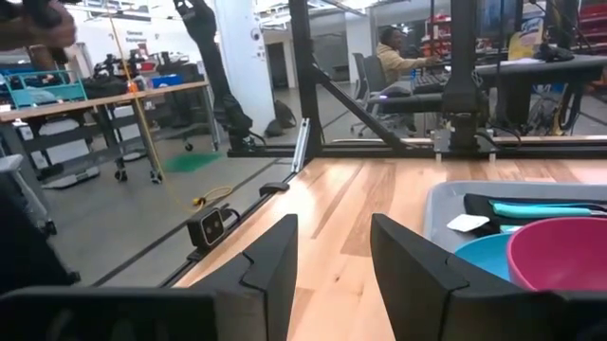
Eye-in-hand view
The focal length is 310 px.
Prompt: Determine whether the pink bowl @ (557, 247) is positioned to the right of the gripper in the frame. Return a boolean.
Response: True

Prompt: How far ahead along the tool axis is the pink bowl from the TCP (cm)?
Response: 12.6 cm

